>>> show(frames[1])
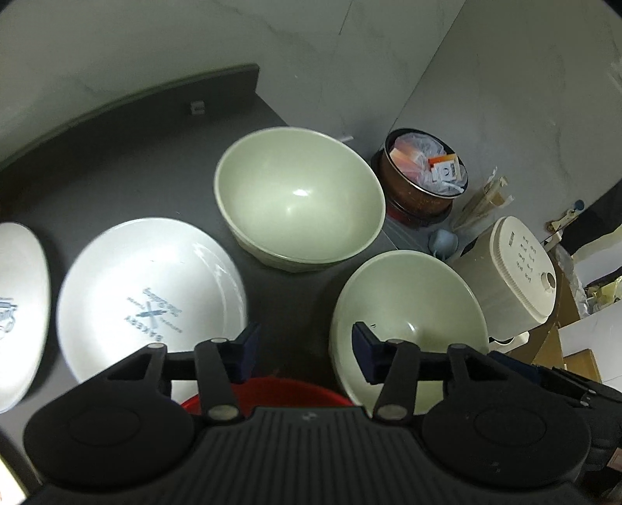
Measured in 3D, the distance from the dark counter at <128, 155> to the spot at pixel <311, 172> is 22 cm.
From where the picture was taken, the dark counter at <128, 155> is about 28 cm away.
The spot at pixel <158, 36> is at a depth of 23 cm.
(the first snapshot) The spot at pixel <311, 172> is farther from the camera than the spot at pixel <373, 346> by 18 cm.
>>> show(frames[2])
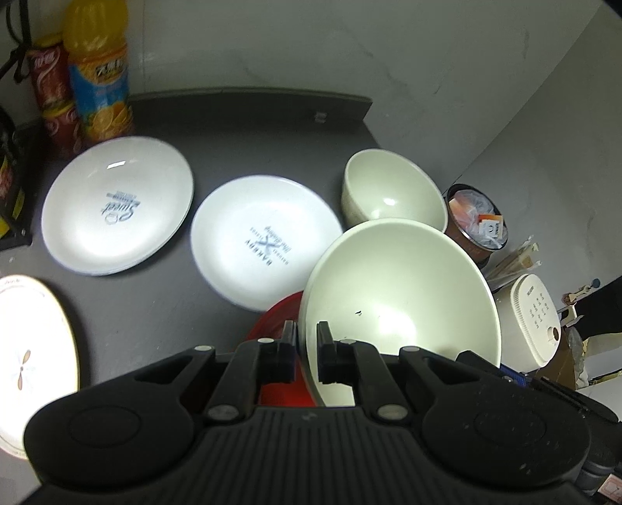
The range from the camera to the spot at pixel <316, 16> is 31 cm.
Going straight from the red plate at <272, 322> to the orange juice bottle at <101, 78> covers 32 cm.
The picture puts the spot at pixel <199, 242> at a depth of 28 cm.
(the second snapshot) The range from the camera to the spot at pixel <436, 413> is 6 cm.
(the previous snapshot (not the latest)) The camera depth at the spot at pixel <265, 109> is 38 cm.
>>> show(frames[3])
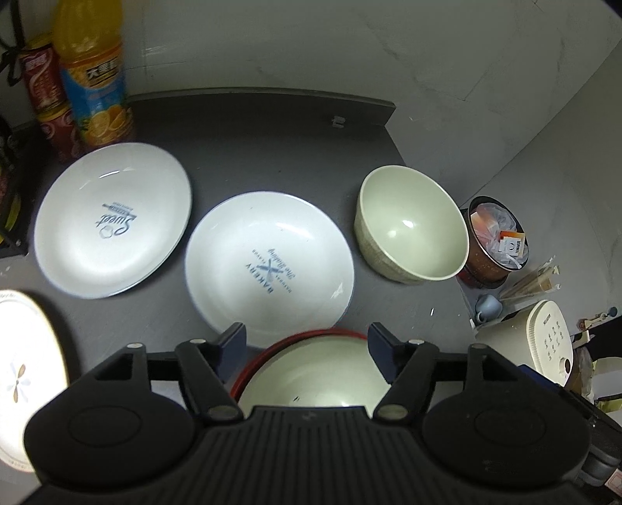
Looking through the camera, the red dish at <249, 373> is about 18 cm away.
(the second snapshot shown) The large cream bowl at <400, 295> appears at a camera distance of 21 cm.
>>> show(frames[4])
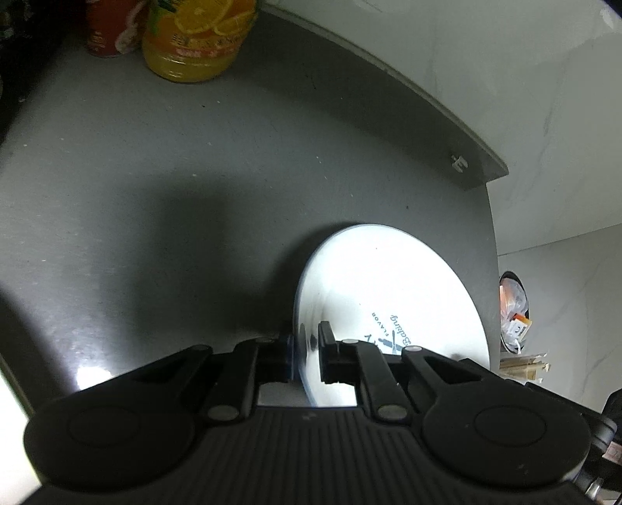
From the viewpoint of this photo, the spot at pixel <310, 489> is 4 cm away.
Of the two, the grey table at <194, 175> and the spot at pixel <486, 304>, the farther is the spot at pixel <486, 304>.
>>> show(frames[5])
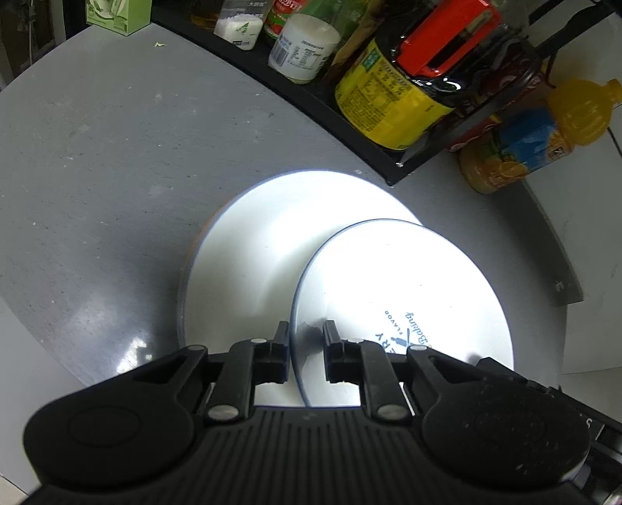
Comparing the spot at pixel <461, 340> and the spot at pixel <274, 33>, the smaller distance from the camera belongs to the spot at pixel <461, 340>.
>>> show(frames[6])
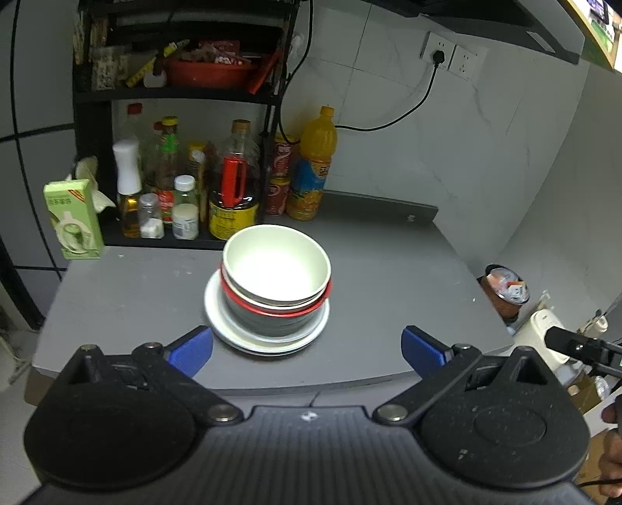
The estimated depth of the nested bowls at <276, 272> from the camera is 43 cm.
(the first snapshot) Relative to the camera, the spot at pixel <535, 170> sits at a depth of 53 cm.
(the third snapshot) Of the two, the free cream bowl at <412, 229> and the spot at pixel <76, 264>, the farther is the free cream bowl at <412, 229>.
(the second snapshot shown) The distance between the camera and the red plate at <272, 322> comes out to 21 cm.
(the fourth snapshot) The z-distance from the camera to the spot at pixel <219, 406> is 6 cm.
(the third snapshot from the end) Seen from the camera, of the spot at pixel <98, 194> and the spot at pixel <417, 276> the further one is the spot at pixel <417, 276>.
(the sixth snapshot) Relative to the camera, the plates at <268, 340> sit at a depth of 39 cm.
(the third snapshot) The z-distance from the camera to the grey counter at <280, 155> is 37 cm.
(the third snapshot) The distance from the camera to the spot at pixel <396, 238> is 36 cm.
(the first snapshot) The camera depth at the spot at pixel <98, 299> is 20 cm.
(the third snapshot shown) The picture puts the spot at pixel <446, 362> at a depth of 8 cm.
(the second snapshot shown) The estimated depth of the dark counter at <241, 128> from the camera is 41 cm.
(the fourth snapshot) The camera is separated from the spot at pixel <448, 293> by 21 cm.
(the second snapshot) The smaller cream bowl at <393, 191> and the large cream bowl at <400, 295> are 22 cm apart.
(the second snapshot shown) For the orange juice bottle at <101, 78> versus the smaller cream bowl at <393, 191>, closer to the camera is the orange juice bottle.
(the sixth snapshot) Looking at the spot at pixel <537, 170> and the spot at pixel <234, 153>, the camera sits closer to the spot at pixel <234, 153>.
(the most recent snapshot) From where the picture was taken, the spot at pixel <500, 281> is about 92 cm away.
